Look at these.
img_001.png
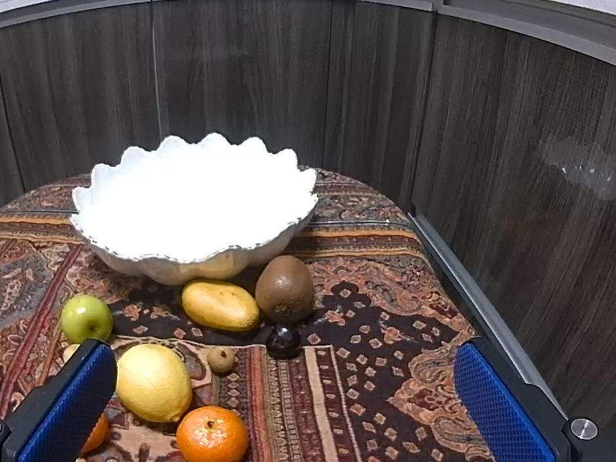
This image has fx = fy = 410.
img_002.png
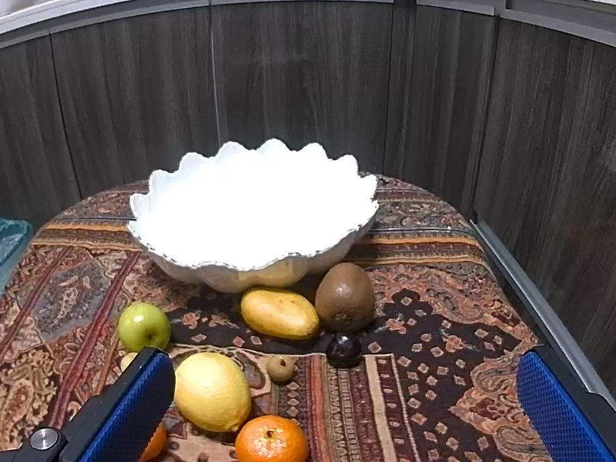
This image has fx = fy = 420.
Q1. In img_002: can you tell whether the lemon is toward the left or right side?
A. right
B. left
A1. B

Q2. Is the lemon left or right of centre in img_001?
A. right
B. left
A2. B

